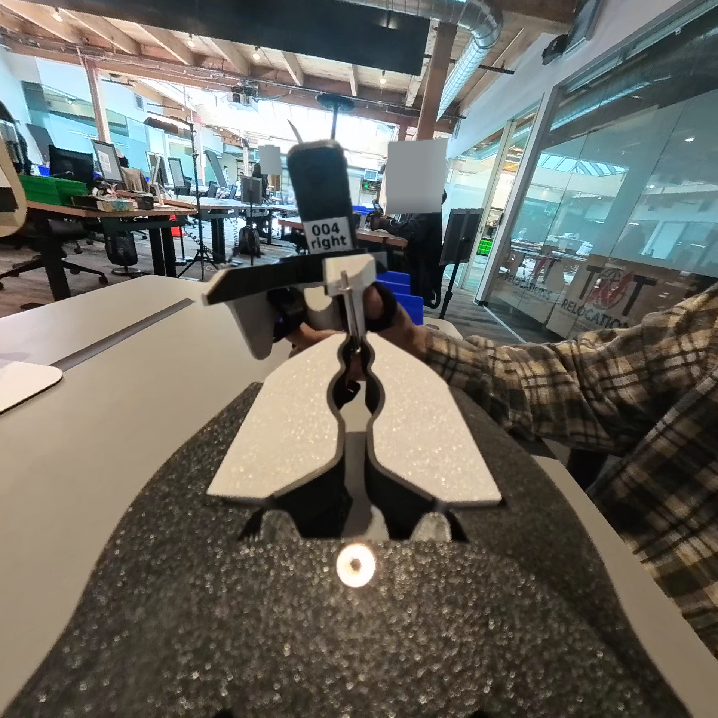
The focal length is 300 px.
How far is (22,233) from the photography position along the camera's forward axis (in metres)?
2.039

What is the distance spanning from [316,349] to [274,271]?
103mm

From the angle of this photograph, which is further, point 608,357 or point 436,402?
point 608,357

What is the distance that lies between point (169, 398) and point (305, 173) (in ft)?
0.897

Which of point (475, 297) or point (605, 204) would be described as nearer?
point (605, 204)

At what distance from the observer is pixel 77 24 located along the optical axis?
493.6 cm

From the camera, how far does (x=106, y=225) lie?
188.2cm

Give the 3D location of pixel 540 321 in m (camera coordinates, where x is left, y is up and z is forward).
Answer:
(-1.841, 0.377, 3.049)

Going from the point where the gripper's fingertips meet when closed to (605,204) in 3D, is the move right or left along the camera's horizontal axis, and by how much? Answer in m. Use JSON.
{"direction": "right", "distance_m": 1.961}

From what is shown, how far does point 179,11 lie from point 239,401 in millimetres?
5183

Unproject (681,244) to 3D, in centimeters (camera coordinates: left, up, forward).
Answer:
(-194.7, 69.3, 182.1)

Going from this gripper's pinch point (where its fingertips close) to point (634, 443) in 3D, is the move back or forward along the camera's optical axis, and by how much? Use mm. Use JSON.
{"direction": "forward", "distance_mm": 175}

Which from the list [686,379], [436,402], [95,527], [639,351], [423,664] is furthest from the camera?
[639,351]

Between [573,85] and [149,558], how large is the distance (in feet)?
14.842

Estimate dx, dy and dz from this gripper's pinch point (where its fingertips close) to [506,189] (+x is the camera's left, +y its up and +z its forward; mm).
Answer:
(-2120, 2432, 4194)

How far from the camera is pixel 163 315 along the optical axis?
0.531 meters

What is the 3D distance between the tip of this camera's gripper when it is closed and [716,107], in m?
2.894

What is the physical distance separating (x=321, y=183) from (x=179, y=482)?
0.234 meters

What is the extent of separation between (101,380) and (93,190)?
9.850ft

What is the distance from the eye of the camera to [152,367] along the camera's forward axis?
1.261 feet

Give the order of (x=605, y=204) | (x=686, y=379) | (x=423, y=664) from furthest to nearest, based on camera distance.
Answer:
1. (x=605, y=204)
2. (x=686, y=379)
3. (x=423, y=664)

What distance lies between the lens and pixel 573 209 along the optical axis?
2738 millimetres

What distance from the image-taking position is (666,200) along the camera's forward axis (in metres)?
1.931

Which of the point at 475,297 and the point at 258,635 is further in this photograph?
the point at 475,297

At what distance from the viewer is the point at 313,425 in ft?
0.263

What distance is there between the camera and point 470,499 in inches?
2.51

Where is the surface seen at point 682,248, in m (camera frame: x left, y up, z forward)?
(-1.945, 0.665, 1.812)
